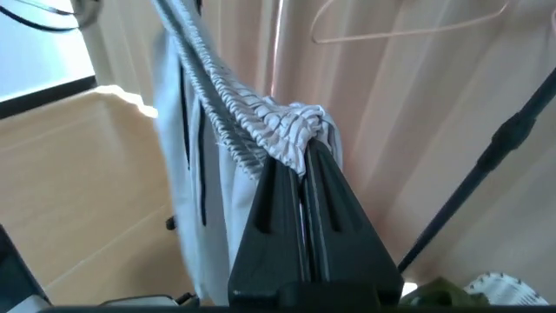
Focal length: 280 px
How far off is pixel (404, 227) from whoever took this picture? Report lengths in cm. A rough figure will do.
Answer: Approximately 91 centimetres.
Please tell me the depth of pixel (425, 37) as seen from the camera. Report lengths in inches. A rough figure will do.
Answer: Approximately 23 inches.
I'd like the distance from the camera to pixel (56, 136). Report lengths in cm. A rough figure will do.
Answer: Approximately 137 centimetres.
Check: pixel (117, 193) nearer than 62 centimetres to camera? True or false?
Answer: False.
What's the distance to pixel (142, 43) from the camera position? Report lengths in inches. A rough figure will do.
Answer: Approximately 42 inches.
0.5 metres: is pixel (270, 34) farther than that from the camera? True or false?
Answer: True.
